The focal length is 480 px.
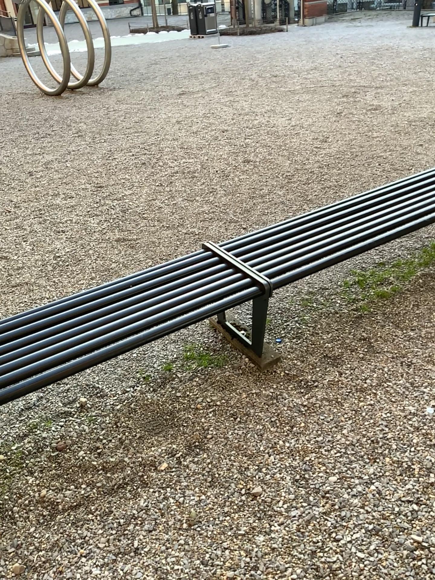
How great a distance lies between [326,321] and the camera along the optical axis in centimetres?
261

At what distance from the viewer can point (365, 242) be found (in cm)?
240

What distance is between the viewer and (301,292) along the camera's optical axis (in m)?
2.87

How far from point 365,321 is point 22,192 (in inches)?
146

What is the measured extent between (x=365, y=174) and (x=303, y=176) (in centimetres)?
56

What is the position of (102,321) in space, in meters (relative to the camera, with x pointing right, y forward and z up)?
(-0.46, 1.92, -0.15)

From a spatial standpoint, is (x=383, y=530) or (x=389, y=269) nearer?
(x=383, y=530)

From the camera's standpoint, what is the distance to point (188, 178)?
4.76 m

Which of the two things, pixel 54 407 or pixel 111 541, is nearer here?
pixel 111 541

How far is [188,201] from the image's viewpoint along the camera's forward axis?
4.28m

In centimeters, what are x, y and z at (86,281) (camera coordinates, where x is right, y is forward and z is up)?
(-89, 325, 2)

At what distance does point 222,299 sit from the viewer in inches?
81.2

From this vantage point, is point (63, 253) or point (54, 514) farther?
point (63, 253)

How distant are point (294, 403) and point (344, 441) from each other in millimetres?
285

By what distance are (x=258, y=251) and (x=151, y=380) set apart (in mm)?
811

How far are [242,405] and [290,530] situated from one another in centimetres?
61

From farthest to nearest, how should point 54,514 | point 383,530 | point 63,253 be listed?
point 63,253, point 54,514, point 383,530

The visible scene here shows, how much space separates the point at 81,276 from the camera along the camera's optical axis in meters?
3.29

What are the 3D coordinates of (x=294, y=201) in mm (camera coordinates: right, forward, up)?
(676, 4141, 711)

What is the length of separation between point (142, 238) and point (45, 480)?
2.20 metres

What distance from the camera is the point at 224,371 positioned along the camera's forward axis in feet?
7.66

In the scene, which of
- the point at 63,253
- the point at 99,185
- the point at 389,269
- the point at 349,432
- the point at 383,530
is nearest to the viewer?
the point at 383,530

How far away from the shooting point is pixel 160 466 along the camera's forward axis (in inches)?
72.9
